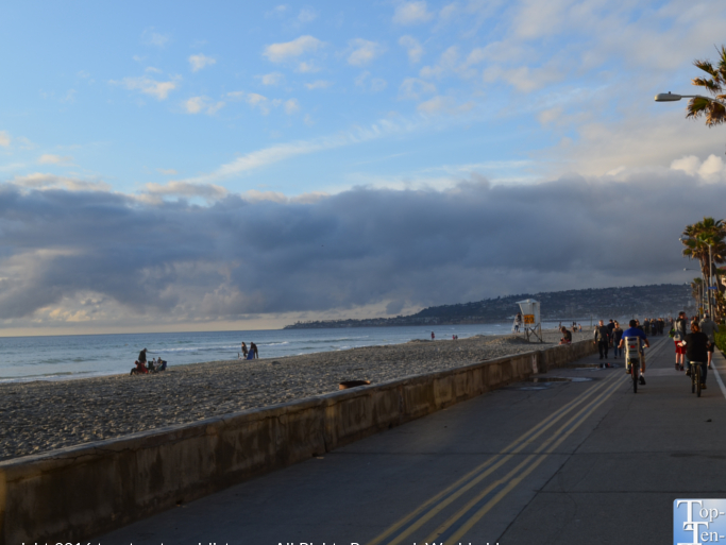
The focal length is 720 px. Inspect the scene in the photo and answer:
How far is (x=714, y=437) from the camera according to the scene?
1063 centimetres

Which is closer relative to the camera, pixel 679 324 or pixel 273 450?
pixel 273 450

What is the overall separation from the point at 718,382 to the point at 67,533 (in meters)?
18.1

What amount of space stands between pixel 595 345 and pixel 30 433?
31143mm

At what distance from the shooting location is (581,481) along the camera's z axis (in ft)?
26.2

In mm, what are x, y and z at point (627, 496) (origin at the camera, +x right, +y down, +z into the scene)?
(2636, 2236, 7221)

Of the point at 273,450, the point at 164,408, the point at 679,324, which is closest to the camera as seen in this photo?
the point at 273,450

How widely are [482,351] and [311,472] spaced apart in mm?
46668

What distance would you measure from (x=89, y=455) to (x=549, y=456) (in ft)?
19.3

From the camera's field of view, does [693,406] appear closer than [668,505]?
No

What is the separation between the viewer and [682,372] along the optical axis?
23903mm

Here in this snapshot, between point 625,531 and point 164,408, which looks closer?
point 625,531

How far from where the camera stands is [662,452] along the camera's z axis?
9.58m

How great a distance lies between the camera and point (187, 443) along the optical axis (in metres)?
7.83

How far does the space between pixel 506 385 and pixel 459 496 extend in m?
14.2

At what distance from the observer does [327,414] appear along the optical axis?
10.9m

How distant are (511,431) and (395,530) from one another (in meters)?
6.09

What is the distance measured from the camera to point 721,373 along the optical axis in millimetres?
22739

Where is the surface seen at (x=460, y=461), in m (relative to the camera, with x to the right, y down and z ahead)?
(1.28, 2.48, 9.48)

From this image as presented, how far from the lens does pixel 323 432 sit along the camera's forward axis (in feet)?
35.0

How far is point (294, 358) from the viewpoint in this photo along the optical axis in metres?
55.9

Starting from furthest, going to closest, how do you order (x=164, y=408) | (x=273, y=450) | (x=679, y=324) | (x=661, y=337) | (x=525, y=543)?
(x=661, y=337)
(x=679, y=324)
(x=164, y=408)
(x=273, y=450)
(x=525, y=543)

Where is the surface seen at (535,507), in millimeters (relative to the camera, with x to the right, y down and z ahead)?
(1645, 2246, 6916)
